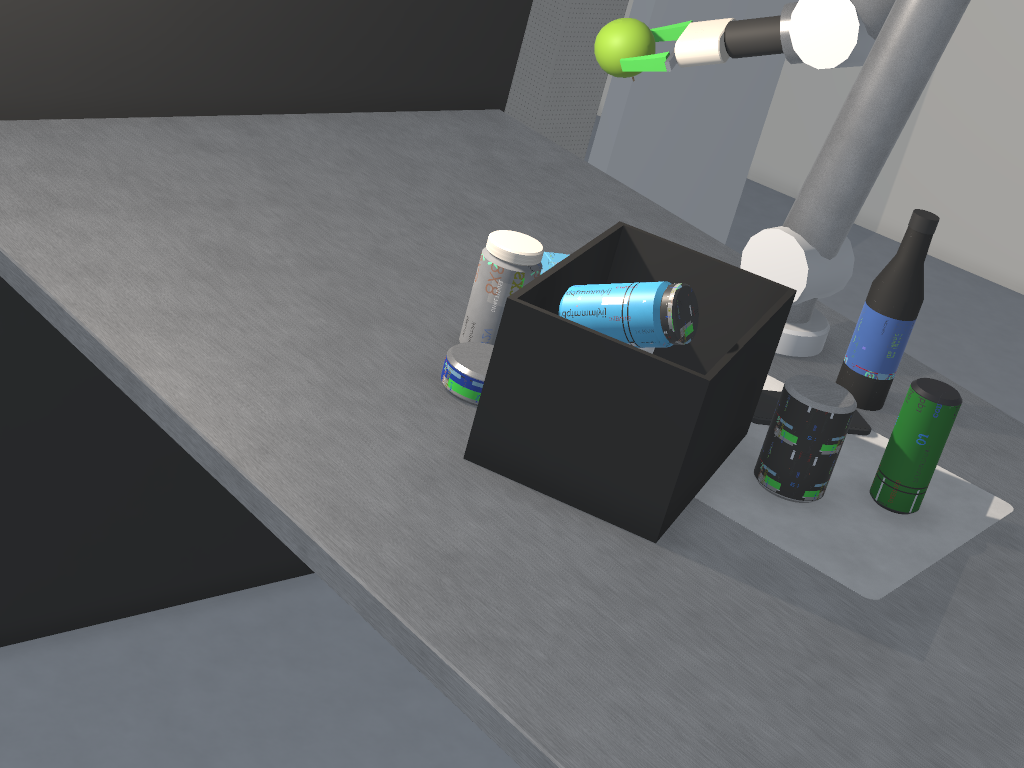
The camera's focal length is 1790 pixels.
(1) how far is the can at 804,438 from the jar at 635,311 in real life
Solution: 0.24 metres
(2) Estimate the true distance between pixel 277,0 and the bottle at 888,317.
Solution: 0.92 metres
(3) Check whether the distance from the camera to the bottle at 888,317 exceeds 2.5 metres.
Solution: no
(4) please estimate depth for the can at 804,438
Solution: 1.74 metres
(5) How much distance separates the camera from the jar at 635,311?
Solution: 1.63 metres
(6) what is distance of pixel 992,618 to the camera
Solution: 1.67 metres
